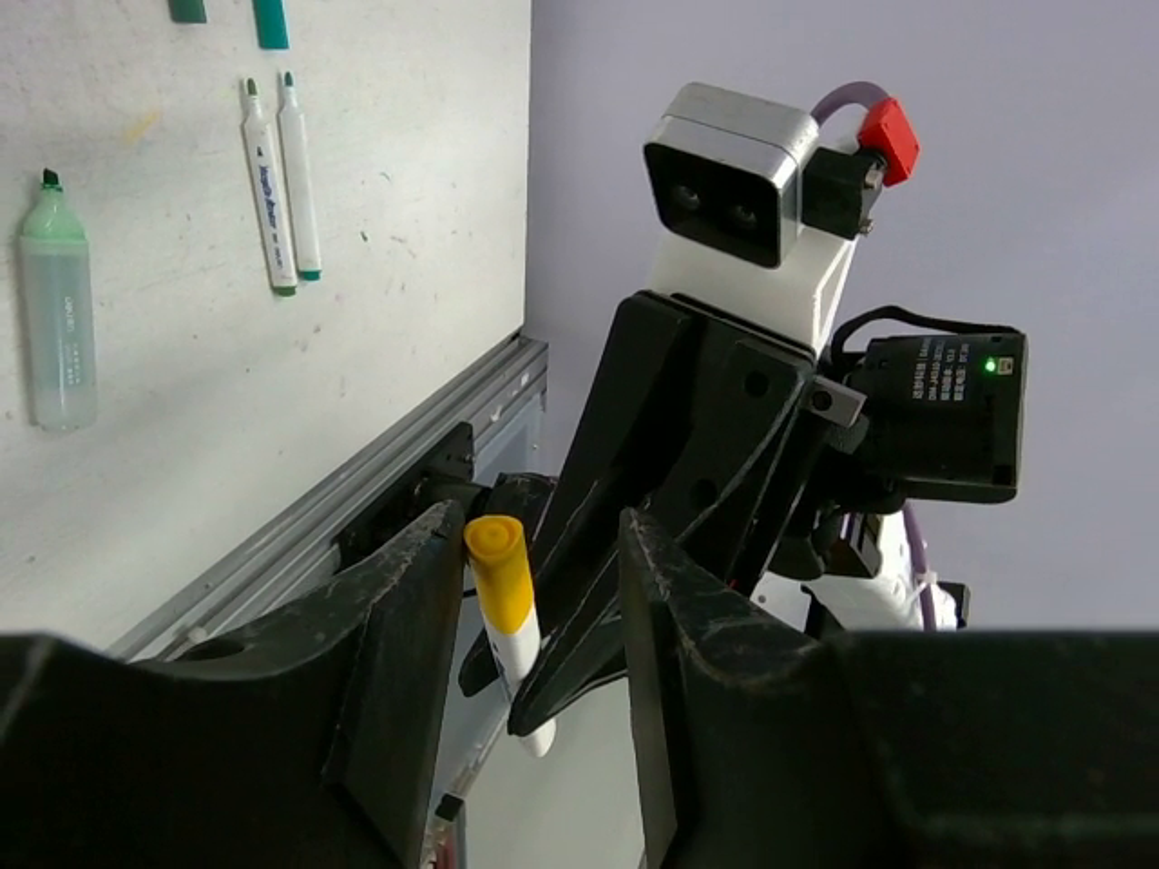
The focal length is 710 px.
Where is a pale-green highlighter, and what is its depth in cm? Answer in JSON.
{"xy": [55, 308], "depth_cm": 27.7}
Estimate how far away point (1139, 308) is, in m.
0.61
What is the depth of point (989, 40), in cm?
56.2
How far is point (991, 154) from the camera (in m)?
0.60
